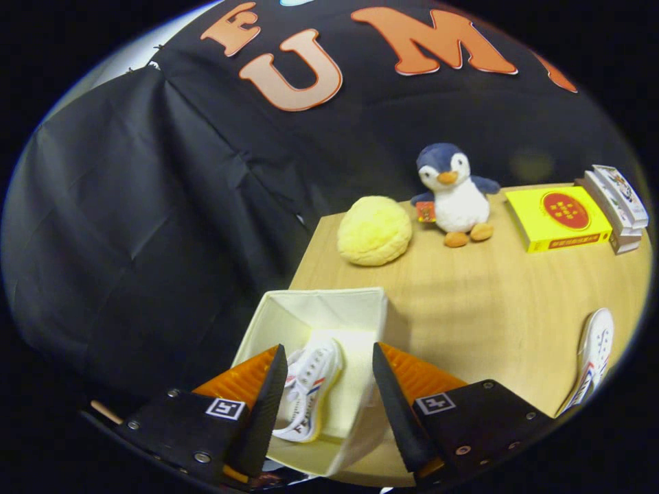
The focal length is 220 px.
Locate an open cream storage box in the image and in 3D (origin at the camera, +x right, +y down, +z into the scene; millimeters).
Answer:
[318, 309], at (-16, 105, 321)

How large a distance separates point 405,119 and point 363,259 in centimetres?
45.7

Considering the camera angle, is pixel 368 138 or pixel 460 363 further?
pixel 368 138

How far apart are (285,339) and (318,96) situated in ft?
2.357

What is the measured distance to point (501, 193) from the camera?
434 millimetres

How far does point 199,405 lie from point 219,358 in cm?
83.6

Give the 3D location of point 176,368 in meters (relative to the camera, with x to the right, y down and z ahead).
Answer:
(-0.540, 0.485, 0.541)

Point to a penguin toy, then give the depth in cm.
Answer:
(454, 195), 36.8 cm

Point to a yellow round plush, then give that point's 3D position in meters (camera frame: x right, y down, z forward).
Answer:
(374, 230), at (0.085, -0.037, 0.419)

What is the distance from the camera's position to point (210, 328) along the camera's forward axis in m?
0.701

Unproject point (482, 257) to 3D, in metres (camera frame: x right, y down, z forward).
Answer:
(0.297, 0.020, 0.365)

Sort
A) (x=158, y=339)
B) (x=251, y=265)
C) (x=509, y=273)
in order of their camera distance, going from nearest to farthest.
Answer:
(x=509, y=273)
(x=158, y=339)
(x=251, y=265)

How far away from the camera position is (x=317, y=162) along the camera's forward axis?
0.770 m

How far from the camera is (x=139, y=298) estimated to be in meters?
0.522

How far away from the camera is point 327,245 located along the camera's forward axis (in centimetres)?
62.4

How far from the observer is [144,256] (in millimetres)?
563

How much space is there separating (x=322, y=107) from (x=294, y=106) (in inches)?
3.92

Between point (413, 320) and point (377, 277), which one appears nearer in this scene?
point (413, 320)

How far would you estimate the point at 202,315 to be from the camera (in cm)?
69.2

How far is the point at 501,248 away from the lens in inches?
13.87

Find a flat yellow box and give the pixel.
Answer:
[558,218]
